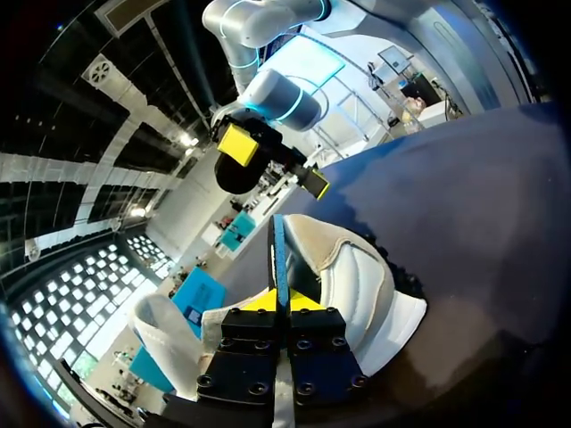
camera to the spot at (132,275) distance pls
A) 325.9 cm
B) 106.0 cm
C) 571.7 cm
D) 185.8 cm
C
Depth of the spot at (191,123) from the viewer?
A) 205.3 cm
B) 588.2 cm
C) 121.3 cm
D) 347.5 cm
B
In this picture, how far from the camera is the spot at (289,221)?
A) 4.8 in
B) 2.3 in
A
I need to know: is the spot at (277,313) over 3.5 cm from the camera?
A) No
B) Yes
B
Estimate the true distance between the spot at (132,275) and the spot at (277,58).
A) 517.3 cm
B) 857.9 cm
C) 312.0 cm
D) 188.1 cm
B
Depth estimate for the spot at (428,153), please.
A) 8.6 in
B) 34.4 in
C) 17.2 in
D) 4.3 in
A
